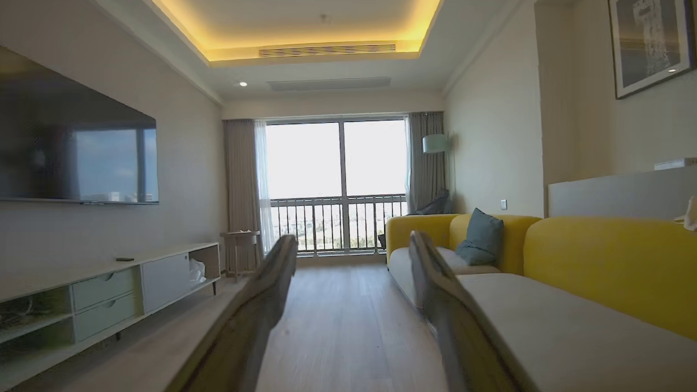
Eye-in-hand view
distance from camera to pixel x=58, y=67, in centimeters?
155.2 cm

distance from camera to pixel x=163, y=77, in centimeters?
249.5 cm

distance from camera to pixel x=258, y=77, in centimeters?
316.5 cm

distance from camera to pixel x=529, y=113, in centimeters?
190.9 cm

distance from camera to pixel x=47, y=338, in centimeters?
123.4 cm

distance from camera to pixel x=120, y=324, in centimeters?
154.0 cm

